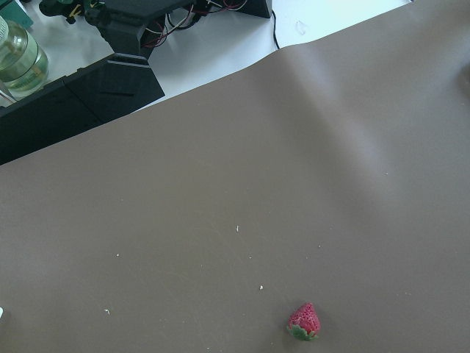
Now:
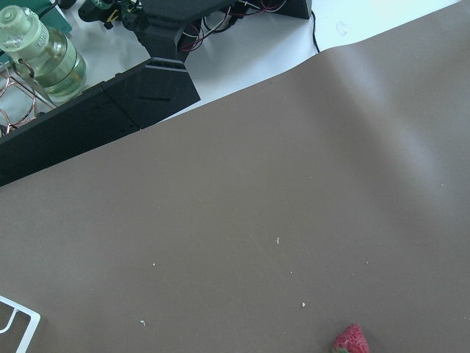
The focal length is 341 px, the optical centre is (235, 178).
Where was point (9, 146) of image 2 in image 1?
out of view
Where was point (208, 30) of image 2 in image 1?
[172, 27]
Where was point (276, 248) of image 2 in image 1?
[236, 235]
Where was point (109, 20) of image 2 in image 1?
[72, 15]
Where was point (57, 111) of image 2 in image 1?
[18, 105]
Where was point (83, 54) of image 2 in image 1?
[45, 49]
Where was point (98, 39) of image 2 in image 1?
[60, 33]
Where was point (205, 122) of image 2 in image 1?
[167, 116]
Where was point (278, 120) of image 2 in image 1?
[238, 115]
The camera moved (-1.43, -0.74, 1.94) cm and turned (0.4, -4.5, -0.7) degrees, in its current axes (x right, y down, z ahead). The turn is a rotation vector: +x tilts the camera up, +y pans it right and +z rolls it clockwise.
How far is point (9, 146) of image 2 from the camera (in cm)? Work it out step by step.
Same point in image 1: out of view, so can't triangulate
Depth by eye: about 43.7 cm
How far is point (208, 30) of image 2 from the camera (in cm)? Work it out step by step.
Same point in image 1: (172, 27)
Lens distortion: small
Corrected for the turn = (172, 27) rotated by (-0.4, 4.5, 0.7) degrees = (201, 31)
Parallax in x = 201 - 208 = -7 px, too small to triangulate
Depth by eye: about 61.7 cm
